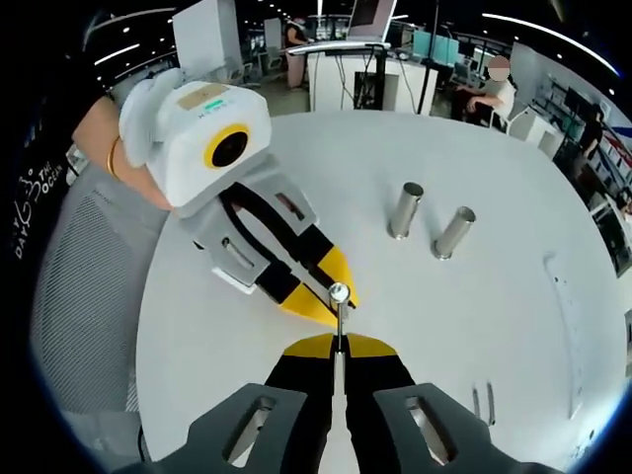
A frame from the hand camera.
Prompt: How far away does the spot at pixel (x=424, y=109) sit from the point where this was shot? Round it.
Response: About 158 centimeters.

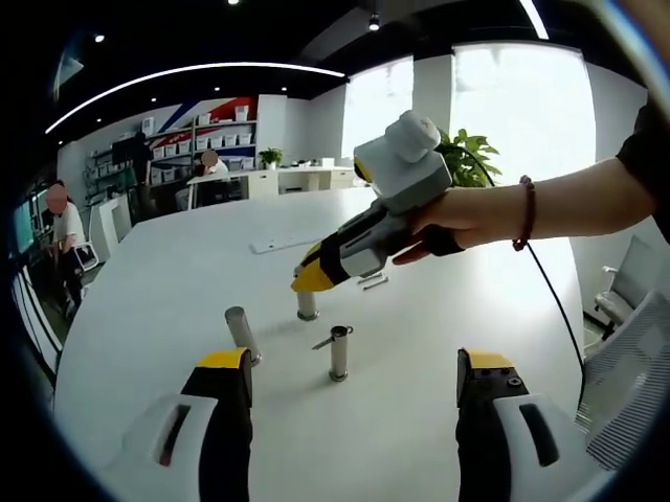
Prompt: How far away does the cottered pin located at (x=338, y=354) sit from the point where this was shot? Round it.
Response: About 17 centimeters.

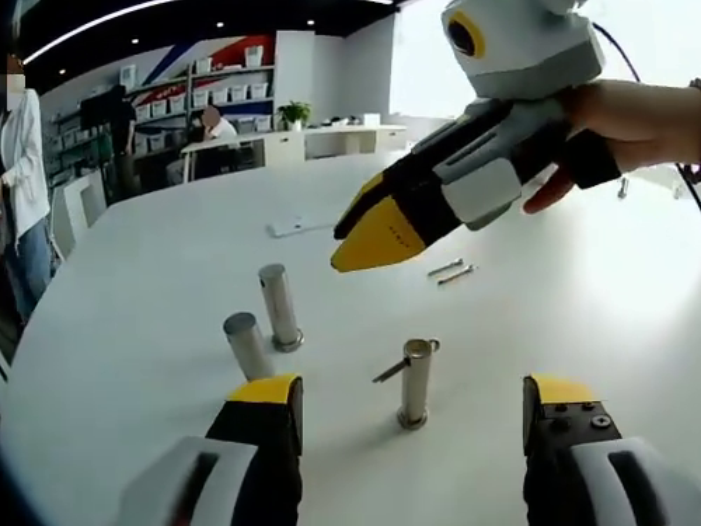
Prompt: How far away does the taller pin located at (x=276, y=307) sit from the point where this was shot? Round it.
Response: About 21 centimeters.

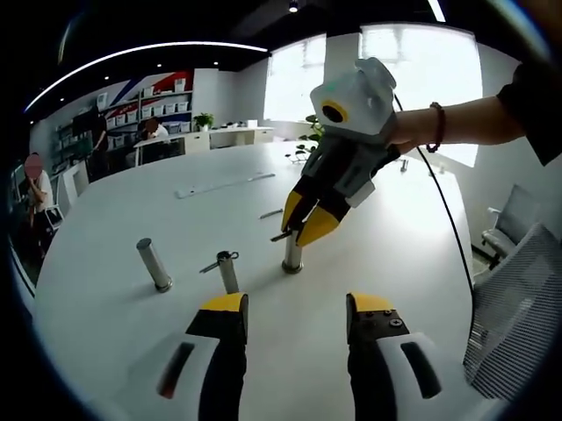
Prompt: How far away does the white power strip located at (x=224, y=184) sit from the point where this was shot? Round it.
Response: About 47 centimeters.

